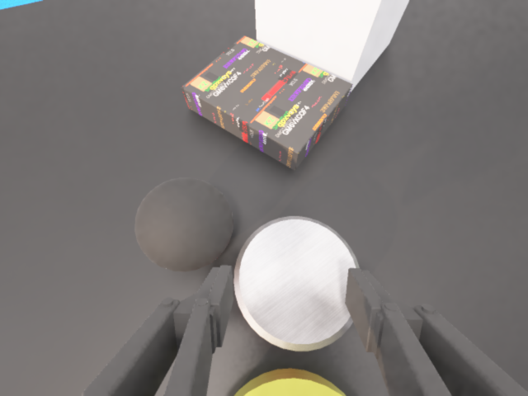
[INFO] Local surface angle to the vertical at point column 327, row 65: 0 deg
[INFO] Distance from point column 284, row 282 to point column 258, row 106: 16 cm
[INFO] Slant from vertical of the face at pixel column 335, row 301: 90 deg
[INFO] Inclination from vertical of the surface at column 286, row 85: 90 deg
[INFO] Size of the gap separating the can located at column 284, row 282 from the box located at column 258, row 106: 6 cm
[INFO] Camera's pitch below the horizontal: 65 deg
